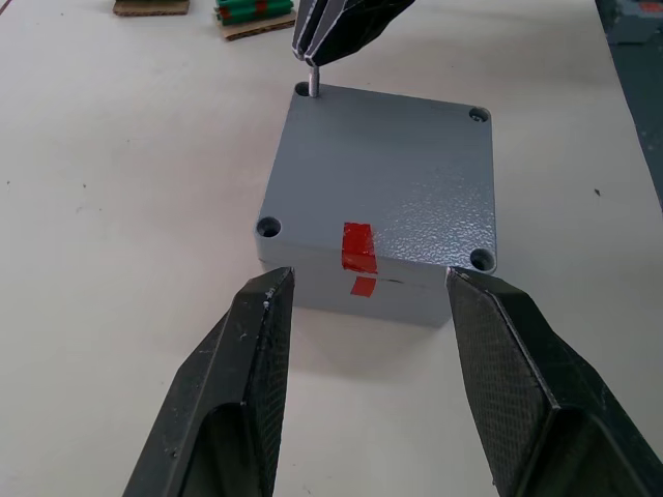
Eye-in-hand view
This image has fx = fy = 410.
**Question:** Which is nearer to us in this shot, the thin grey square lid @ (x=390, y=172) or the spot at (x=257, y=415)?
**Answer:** The spot at (x=257, y=415)

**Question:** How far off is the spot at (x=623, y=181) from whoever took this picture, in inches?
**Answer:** 8.5 inches

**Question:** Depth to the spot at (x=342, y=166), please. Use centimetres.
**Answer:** 13.8 centimetres

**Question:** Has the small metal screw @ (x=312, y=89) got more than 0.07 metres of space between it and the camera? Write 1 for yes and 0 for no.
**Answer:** 1

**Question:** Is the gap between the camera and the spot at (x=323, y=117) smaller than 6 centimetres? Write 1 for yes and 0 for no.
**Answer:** 0

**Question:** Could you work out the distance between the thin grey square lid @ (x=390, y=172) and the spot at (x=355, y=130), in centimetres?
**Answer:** 2.1 centimetres

